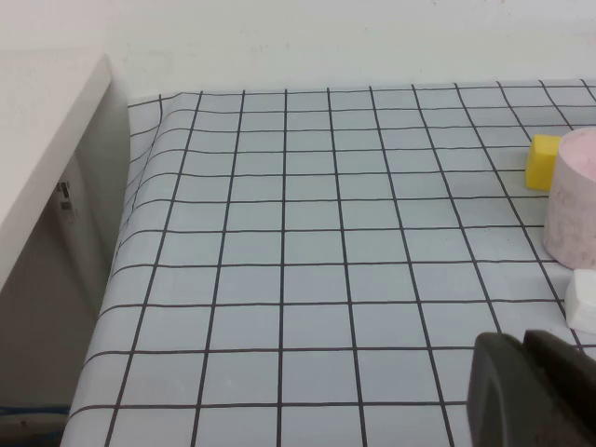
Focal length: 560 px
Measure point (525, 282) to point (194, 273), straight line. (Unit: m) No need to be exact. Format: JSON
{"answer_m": 0.26}

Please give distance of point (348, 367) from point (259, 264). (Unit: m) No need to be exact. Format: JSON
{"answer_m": 0.12}

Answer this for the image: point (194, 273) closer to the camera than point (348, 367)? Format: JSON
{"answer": false}

